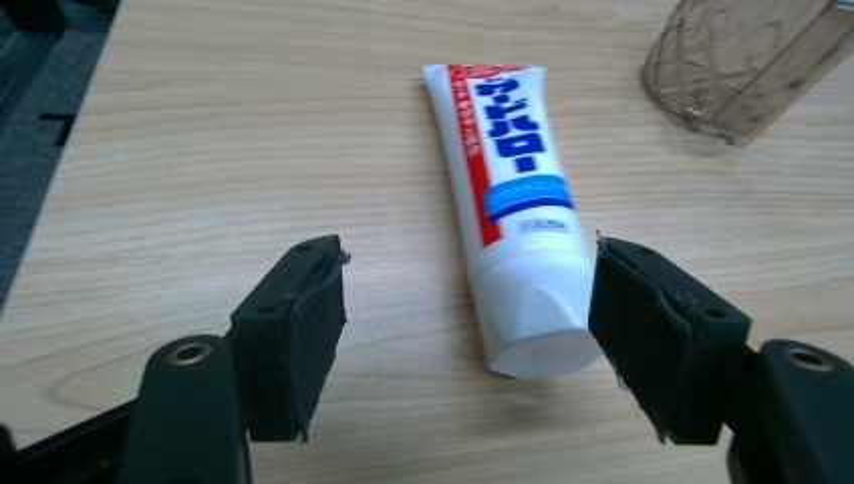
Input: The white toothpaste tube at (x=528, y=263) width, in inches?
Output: Close to 1.5 inches.
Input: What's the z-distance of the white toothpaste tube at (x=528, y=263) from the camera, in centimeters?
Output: I'd estimate 12.6 centimeters.
